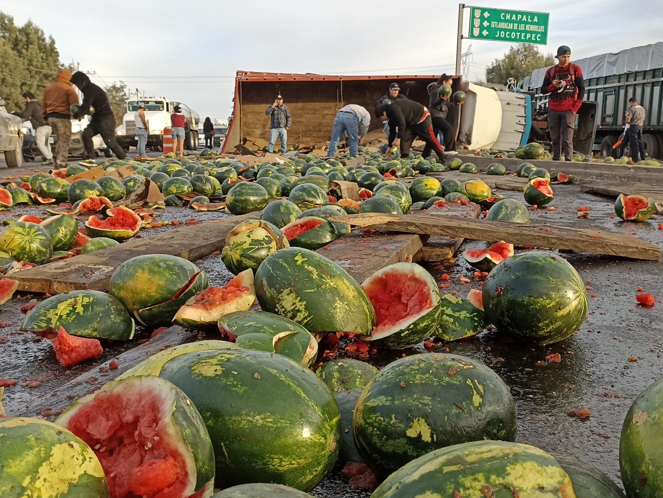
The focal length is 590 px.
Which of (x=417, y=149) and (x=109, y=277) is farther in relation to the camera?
(x=417, y=149)

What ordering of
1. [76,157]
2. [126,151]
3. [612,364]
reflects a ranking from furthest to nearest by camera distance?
[126,151] → [76,157] → [612,364]

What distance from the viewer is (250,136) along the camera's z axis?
21303 mm

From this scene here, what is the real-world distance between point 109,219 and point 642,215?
18.8ft

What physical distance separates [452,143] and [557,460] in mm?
16683

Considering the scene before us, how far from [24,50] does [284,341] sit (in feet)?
234

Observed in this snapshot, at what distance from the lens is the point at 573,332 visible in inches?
112

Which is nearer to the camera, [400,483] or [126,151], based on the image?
[400,483]

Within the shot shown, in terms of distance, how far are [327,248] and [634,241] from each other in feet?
8.38

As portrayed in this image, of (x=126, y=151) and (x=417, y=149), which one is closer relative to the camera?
(x=417, y=149)

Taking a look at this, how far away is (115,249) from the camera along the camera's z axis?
4.58 meters

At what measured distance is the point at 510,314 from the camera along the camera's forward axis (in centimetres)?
273

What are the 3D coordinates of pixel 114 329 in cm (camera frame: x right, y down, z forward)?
(-99, 37, 290)

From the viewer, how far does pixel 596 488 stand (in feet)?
4.10

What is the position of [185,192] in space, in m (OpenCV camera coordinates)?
(-2.06, -0.81, 8.79)

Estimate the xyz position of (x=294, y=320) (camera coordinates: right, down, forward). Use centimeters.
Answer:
(-14, 29, 244)

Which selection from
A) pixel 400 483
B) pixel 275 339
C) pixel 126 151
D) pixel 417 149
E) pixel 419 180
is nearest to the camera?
pixel 400 483

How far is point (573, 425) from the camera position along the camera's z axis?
204 centimetres

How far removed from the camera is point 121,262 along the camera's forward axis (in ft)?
13.8

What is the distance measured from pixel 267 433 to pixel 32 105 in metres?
23.5

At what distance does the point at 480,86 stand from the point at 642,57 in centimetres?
614

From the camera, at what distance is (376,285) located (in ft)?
9.58

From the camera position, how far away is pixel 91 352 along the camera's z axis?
2.84 m
